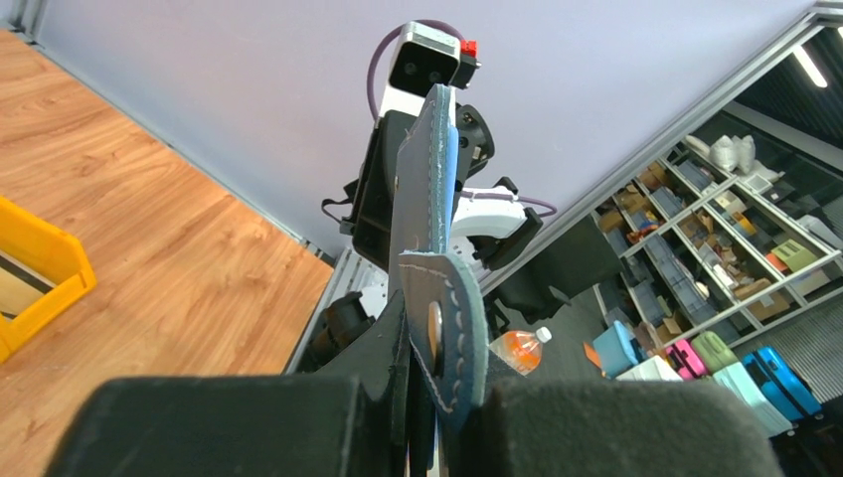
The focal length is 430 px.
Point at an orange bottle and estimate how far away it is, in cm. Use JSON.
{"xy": [516, 347], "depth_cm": 95.2}
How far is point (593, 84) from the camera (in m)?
0.772
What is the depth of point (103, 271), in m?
0.583
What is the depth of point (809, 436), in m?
3.327
